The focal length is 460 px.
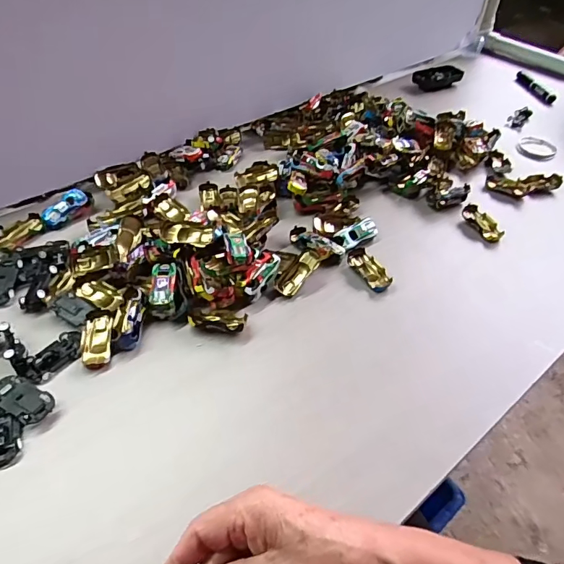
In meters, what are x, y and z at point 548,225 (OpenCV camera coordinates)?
(0.345, -0.074, 0.591)

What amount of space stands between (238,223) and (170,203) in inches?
3.85

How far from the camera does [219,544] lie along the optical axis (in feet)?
0.896

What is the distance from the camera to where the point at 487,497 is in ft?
3.562

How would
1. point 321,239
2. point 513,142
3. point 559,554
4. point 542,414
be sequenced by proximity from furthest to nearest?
point 542,414 → point 559,554 → point 513,142 → point 321,239

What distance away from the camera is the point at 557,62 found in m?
0.939

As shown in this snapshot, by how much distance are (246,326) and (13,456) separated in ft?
0.787

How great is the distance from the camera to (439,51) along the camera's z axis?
1014mm

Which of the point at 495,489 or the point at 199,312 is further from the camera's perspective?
the point at 495,489

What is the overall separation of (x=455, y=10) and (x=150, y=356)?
38.52 inches

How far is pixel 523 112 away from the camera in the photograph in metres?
0.834

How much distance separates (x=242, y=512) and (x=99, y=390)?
0.229 meters

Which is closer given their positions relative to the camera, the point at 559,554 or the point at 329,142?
the point at 329,142

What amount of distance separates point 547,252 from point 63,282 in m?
0.583

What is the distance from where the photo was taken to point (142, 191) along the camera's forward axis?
2.072 ft

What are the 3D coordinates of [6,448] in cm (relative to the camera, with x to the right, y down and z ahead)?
(-23.5, 14.2, 38.8)

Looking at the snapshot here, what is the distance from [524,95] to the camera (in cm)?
91.9

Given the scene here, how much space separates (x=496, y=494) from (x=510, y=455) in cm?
11.4

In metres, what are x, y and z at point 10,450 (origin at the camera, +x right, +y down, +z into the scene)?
(-0.232, 0.144, 0.389)

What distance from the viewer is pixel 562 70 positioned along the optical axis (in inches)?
36.73

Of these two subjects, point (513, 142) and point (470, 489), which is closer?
point (513, 142)

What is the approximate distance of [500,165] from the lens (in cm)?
71.5

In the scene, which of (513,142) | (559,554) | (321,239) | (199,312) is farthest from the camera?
(559,554)
